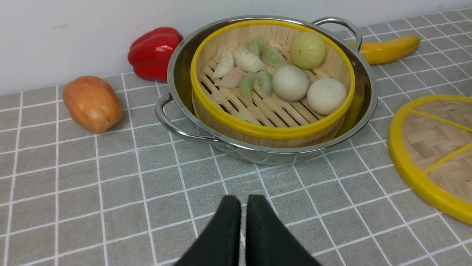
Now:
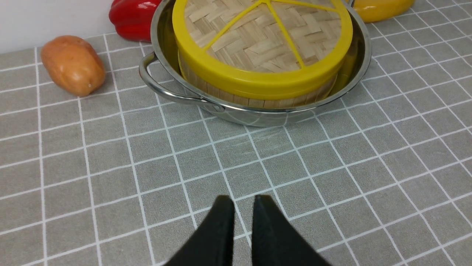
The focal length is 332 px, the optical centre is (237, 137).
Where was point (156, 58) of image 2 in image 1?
[171, 98]
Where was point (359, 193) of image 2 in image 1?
[368, 233]
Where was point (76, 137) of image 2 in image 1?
[92, 172]
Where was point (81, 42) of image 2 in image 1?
[101, 82]
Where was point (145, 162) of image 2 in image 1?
[157, 198]
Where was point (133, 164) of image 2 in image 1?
[145, 200]
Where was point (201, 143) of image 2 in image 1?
[211, 180]
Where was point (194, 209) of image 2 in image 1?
hidden
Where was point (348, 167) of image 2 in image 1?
[356, 206]
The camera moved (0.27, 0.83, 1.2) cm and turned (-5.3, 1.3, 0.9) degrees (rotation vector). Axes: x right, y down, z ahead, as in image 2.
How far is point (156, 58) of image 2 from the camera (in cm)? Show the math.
Match in image 1: (171, 98)
Lens distortion: small
With the camera's turn undone = (171, 98) rotated by (5.3, -1.3, -0.9) degrees = (161, 67)
Disparity in y = 67 − 58 = 9 px, too small to triangulate
Estimated depth ≈ 38.1 cm
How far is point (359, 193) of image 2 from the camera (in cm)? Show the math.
Match in image 1: (368, 233)
Lens distortion: small
With the camera's turn undone = (368, 233) rotated by (5.3, -1.3, -0.9) degrees = (358, 198)
Disparity in y = 198 − 193 = 5 px, too small to triangulate
Estimated depth ≈ 37.7 cm
